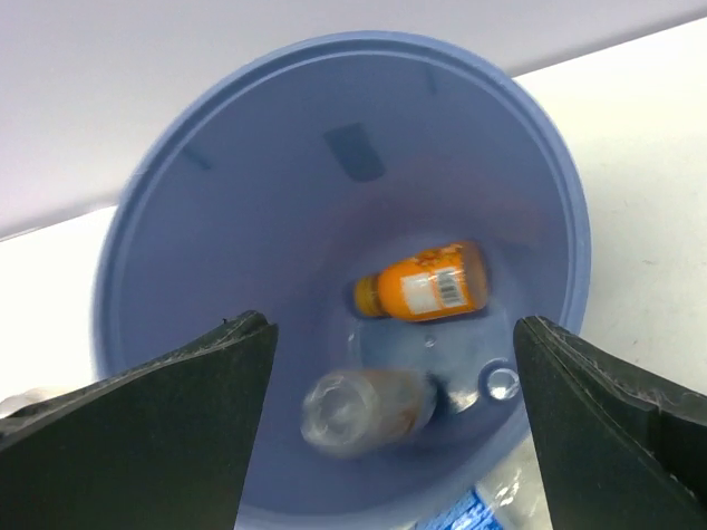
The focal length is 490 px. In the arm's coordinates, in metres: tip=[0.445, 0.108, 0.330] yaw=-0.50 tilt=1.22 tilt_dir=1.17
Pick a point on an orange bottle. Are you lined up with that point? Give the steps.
Orange bottle: pixel (431, 287)
Spot straight below the gripper: (493, 392)
Offset right in the picture ≈ -0.039 m
Offset up in the picture ≈ 0.080 m
Picture right, in the arm's axes = (cos(yaw), sin(yaw)) = (cos(-0.50), sin(-0.50)) = (0.878, -0.479)
Picture up, in the arm's axes = (-sin(yaw), cos(yaw)) = (0.479, 0.878)
Move = offset right * picture right + offset up * picture up = -0.039 * (0.878, -0.479) + 0.080 * (0.479, 0.878) = (0.004, 0.089) m
New position = tip + move = (0.445, 0.108) + (0.004, 0.089) = (0.449, 0.197) m
Distance to move = sqrt(0.004^2 + 0.089^2) = 0.089 m
Lined up (within 0.02 m)? 0.089 >= 0.02, so no
